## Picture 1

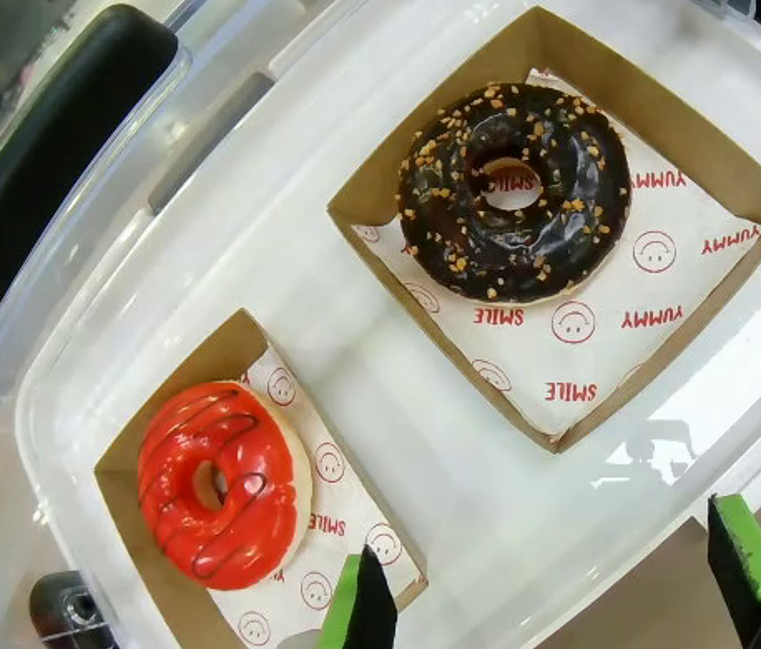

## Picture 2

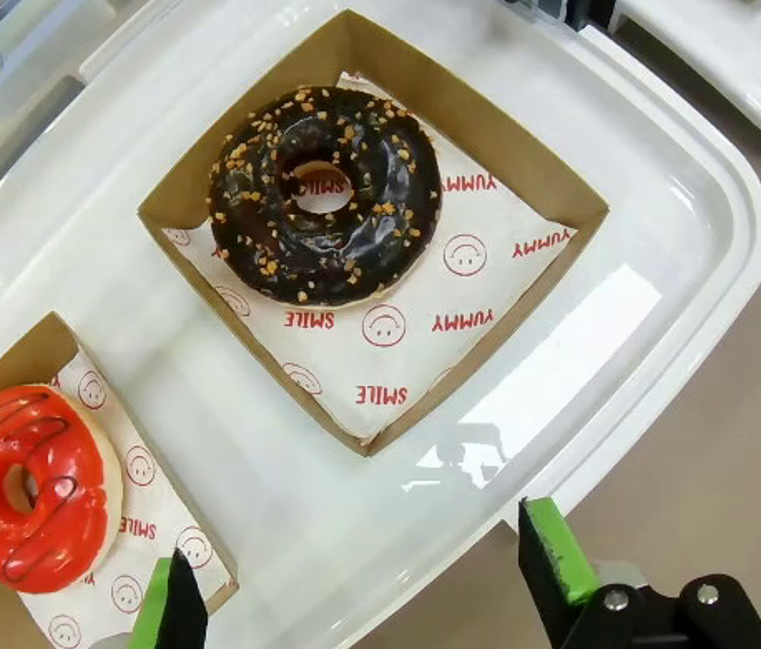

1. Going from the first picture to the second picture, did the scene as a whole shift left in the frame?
yes
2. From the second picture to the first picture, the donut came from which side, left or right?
left
